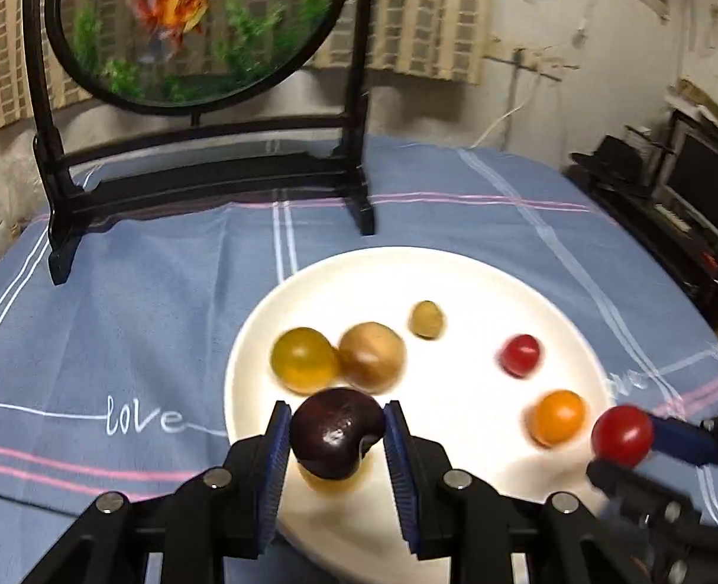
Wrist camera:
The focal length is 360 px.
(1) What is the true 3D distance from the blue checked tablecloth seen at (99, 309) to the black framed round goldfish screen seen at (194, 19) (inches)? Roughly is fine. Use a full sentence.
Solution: The distance from the blue checked tablecloth seen at (99, 309) to the black framed round goldfish screen seen at (194, 19) is 11 inches.
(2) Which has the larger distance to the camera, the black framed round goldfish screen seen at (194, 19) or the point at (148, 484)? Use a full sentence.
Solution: As for the black framed round goldfish screen seen at (194, 19) and the point at (148, 484), the farther away is the black framed round goldfish screen seen at (194, 19).
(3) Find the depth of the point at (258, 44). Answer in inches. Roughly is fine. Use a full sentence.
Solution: Looking through the camera, the point at (258, 44) is about 11 inches away.
